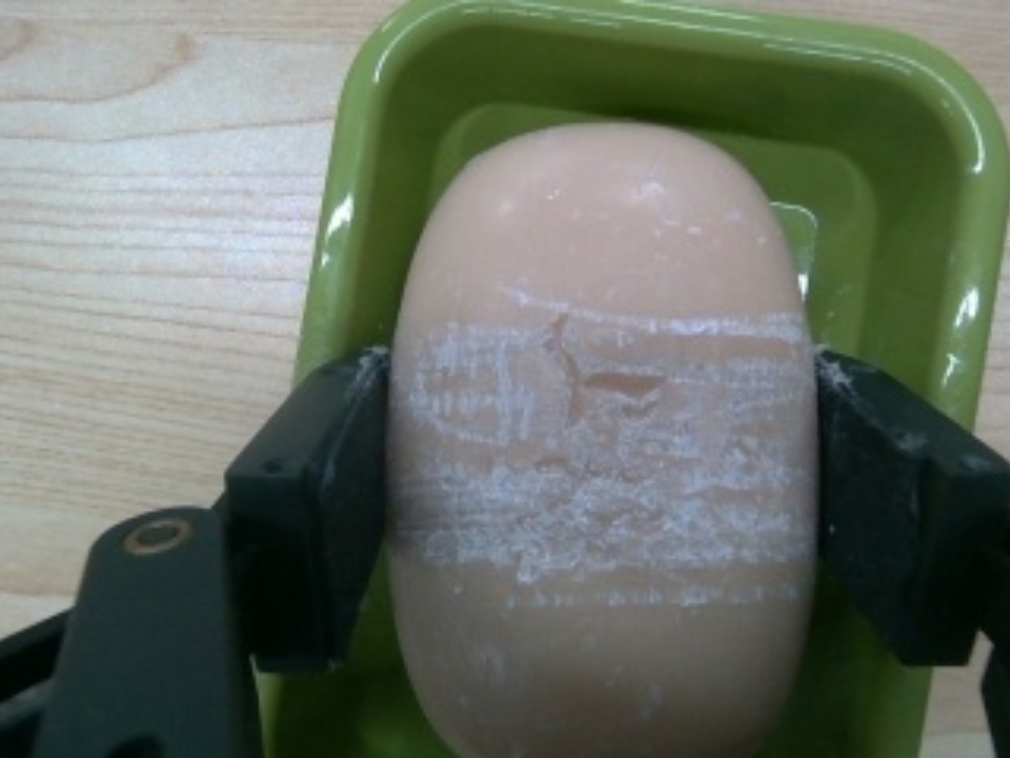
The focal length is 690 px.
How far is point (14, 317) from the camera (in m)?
0.135
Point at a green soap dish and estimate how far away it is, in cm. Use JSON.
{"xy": [673, 80], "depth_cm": 8.7}
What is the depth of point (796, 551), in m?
0.082
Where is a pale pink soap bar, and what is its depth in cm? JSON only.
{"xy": [601, 427], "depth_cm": 7.6}
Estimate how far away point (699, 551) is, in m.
0.078
